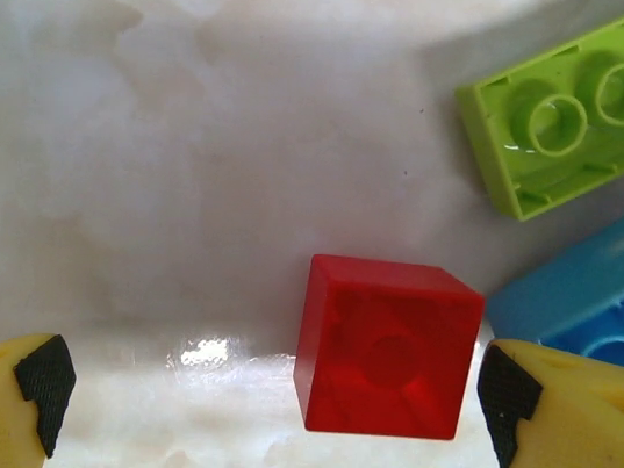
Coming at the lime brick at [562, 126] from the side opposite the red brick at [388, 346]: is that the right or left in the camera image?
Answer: right
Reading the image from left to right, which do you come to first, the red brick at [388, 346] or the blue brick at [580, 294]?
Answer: the red brick
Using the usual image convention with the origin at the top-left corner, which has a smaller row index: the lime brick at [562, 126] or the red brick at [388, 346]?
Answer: the lime brick
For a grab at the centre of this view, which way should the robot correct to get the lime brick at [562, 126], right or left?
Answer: right
